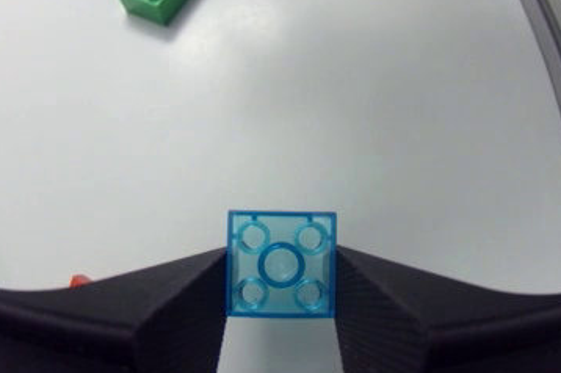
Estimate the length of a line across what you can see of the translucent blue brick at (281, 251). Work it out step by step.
Physical span: about 3.0 cm
Edges: (280, 317), (282, 212)
Span in pixels = sqrt((282 - 280)^2 + (317 - 212)^2) = 105 px
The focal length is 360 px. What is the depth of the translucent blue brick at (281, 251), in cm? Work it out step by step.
Depth = focal length * physical span / span in pixels = 360 * 3.0 / 105 = 10.3 cm
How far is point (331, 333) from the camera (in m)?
0.141
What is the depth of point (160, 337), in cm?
4.8
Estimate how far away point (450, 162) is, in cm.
16.0
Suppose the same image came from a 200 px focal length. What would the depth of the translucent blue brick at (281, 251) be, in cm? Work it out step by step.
Depth = focal length * physical span / span in pixels = 200 * 3.0 / 105 = 5.7 cm
